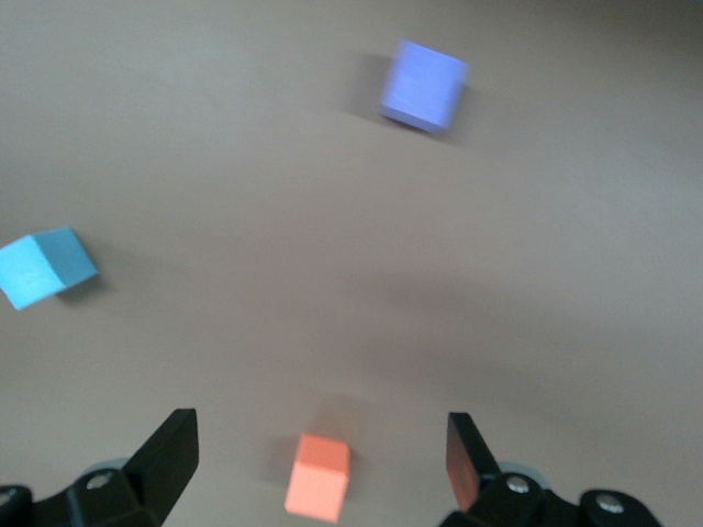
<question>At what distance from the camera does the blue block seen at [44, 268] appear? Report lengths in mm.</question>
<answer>Roughly 428 millimeters.</answer>
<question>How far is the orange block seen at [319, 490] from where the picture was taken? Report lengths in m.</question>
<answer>0.490 meters or so.</answer>
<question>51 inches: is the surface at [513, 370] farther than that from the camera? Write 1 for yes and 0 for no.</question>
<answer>0</answer>
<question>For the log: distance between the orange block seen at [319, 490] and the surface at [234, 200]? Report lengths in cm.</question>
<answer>I'd say 34.7 centimeters.</answer>
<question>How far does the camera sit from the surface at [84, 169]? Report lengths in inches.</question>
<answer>Its depth is about 18.5 inches.</answer>
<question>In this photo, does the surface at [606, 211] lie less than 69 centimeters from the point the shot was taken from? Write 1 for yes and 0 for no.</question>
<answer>1</answer>
